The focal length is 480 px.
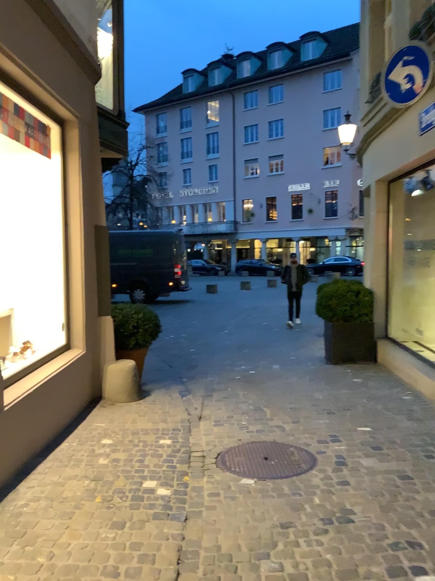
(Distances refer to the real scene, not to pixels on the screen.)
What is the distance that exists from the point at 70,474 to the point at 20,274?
224 centimetres

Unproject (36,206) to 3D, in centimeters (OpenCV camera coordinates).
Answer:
(-184, -79, 492)

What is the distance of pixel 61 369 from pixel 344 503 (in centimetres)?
253

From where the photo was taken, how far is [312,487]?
3000 millimetres

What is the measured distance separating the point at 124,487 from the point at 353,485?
1.43 m

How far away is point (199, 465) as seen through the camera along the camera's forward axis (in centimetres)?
343

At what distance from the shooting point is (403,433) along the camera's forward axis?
3.88 m

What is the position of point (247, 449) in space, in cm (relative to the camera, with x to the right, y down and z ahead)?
(23, 127, 371)

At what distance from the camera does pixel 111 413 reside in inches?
183

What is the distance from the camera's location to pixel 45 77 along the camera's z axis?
12.5 ft

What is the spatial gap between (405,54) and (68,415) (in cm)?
437

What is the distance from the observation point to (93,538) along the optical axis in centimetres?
249

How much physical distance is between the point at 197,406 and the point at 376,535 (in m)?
2.63

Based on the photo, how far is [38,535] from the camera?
8.16 ft

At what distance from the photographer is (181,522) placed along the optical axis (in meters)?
2.64

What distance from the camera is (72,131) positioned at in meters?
4.82

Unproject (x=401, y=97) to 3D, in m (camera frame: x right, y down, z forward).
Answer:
(1.65, -1.67, 4.32)

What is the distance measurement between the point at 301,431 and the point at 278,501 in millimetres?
1279
